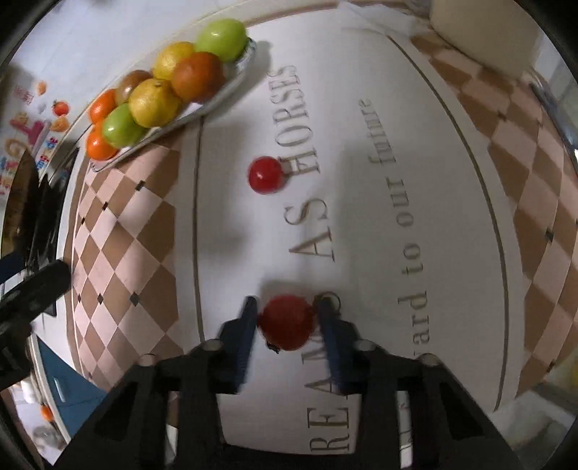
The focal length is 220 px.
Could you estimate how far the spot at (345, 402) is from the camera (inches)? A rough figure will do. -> From where the picture was taken, the spot at (345, 402) is about 5 inches away.
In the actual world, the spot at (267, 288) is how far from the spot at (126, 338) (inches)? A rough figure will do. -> The distance of the spot at (267, 288) from the spot at (126, 338) is about 7 inches.
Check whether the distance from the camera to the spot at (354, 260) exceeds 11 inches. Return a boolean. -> false
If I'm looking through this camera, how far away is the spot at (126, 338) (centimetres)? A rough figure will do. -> In this image, the depth of the spot at (126, 338) is roughly 17 centimetres.
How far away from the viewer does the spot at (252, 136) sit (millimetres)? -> In this image, the depth of the spot at (252, 136) is roughly 170 millimetres.
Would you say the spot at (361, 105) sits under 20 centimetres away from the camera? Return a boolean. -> true
